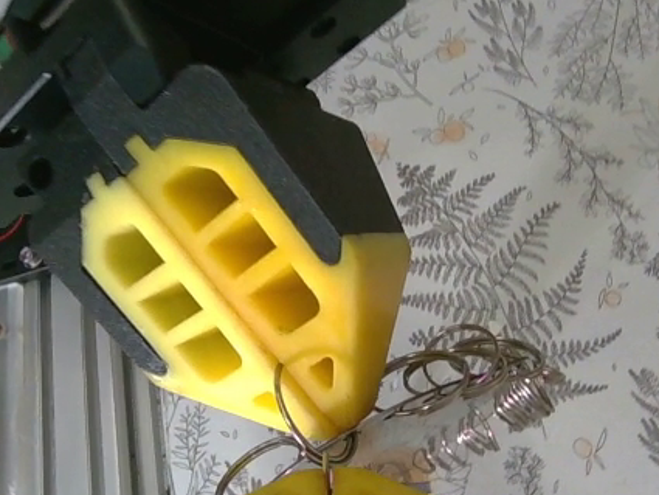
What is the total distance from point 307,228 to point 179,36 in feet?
0.14

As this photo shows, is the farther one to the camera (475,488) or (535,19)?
(535,19)

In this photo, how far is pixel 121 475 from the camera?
0.32 metres

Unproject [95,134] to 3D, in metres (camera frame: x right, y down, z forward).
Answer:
(-0.041, -0.020, 0.107)

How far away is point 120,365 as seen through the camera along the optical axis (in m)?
0.35

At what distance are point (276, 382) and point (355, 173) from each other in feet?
0.15

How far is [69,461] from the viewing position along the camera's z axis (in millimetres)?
328

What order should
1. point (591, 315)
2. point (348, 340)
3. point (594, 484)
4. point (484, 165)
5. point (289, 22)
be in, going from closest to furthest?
point (348, 340), point (289, 22), point (594, 484), point (591, 315), point (484, 165)

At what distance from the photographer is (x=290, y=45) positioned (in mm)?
135

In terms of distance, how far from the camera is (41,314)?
37.0 centimetres

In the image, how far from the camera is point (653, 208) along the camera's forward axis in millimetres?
307

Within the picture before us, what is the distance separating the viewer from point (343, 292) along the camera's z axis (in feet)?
0.33

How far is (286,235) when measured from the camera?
101mm

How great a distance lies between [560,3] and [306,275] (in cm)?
33.4

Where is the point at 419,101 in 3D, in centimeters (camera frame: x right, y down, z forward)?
(5.3, -8.6, 36.3)

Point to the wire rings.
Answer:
[448, 371]

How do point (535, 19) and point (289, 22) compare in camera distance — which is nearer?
point (289, 22)
